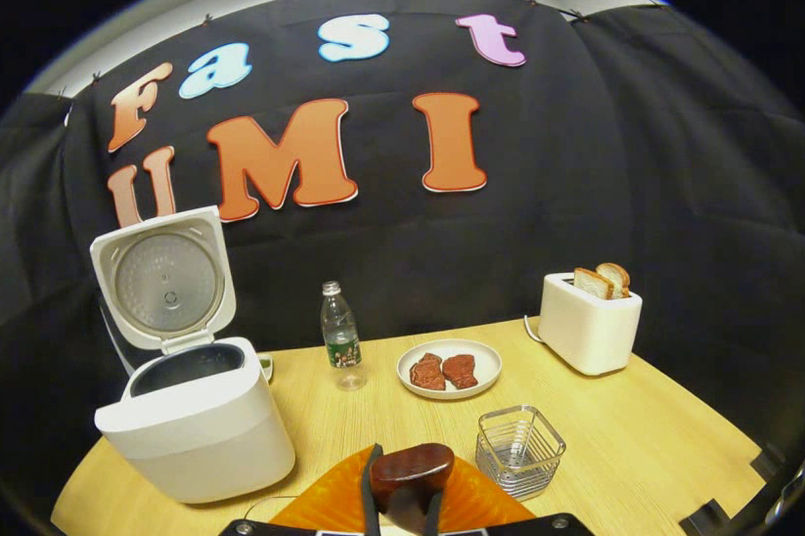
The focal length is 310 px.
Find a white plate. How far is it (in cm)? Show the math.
Location: (453, 346)
Endpoints: (395, 369), (501, 369)
Size in the image = 501 − 395 = 106 px
Physical size ≈ 20.5 cm
Distance = focal length × physical size / size in the image = 310 × 20.5 / 106 = 60.0 cm
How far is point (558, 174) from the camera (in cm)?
68.5
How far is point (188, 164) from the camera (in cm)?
59.9
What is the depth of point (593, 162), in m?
0.670
